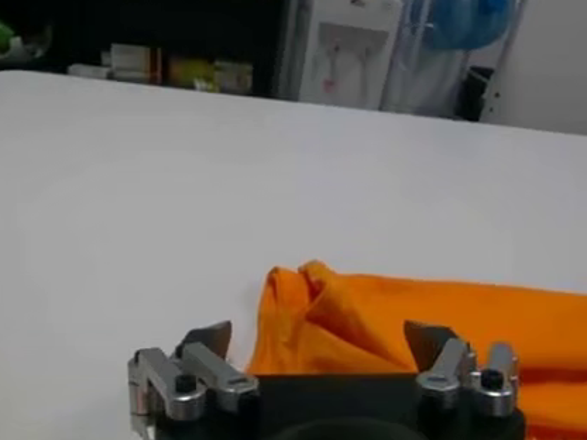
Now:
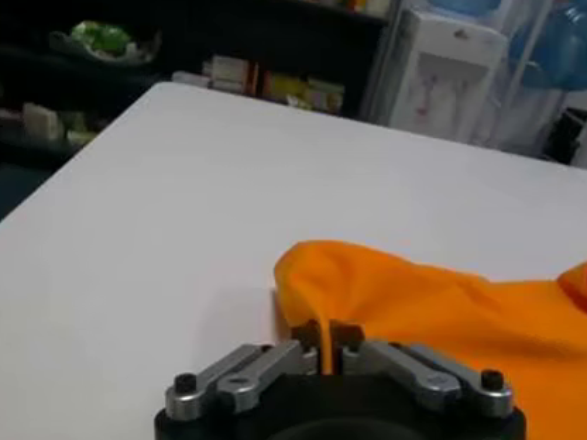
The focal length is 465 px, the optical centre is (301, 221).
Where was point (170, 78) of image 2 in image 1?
[65, 72]
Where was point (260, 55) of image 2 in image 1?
[161, 40]
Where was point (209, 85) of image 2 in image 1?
[109, 76]
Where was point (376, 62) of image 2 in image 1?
[281, 37]
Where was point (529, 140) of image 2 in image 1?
[439, 101]
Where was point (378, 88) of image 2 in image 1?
[287, 63]
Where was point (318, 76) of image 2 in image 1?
[224, 57]
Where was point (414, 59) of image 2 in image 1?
[314, 30]
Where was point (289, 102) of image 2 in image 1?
[196, 86]
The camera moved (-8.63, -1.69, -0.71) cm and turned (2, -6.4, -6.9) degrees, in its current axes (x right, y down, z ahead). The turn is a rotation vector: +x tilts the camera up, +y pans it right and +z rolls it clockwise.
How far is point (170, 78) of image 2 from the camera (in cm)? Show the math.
Match in image 1: (65, 72)
Lens distortion: small
Without the rotation = (65, 72) rotated by (-2, 6.4, 6.9) degrees = (146, 73)
Disparity in x = 146 - 170 = -24 px
Pixels from centre = 146 - 301 = -155 px
Depth = (focal length × move right - pixels from centre × move ahead) / disparity = (465 × (-8.63) - (-155) × (-0.71)) / (-24) = (-4012.95 - 110.05) / (-24) = -4123 / (-24) = 171.8 cm
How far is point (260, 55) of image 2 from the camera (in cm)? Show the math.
Match in image 1: (161, 40)
Lens distortion: small
Without the rotation = (161, 40) rotated by (-2, 6.4, 6.9) degrees = (238, 51)
Disparity in x = 238 - 260 = -22 px
Pixels from centre = 238 - 301 = -63 px
Depth = (focal length × move right - pixels from centre × move ahead) / disparity = (465 × (-8.63) - (-63) × (-0.71)) / (-22) = (-4012.95 - 44.73) / (-22) = -4057.68 / (-22) = 184.4 cm
